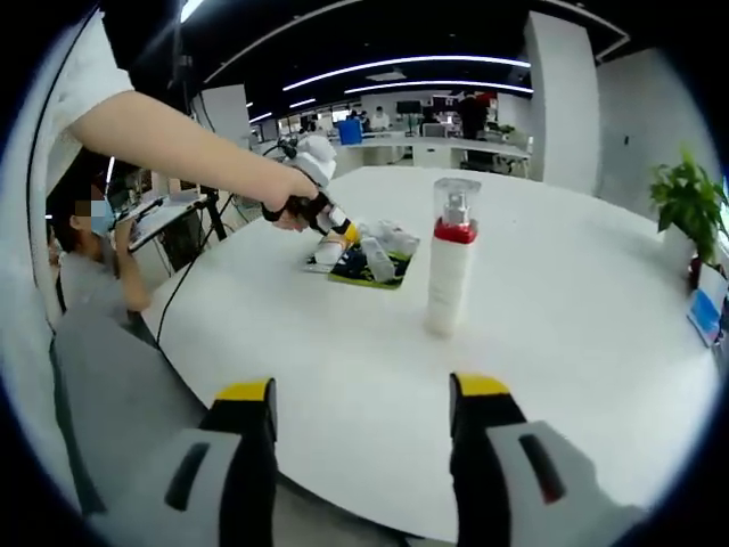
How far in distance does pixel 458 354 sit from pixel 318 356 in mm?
154

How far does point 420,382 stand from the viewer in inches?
8.34

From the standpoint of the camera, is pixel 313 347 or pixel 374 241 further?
pixel 374 241

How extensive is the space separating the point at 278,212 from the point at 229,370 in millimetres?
230

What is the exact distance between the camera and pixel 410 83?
4.282 m

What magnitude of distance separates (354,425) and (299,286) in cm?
23.6

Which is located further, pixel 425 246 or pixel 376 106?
pixel 376 106

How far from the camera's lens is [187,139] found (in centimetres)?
17.2

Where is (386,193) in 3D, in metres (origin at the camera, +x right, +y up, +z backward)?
(0.075, 0.247, -0.716)

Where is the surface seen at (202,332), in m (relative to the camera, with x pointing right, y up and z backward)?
(-0.244, -0.091, -0.296)

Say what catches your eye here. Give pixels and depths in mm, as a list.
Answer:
- red collar [456, 233]: 188 mm

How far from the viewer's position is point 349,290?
1.133 feet

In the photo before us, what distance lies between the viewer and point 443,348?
241 mm

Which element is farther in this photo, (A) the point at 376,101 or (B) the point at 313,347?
(A) the point at 376,101

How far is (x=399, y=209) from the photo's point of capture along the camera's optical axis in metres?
0.587

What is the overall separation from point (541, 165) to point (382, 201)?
2.376 m

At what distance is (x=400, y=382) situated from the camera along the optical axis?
0.705ft

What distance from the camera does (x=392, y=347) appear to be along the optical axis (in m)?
0.253
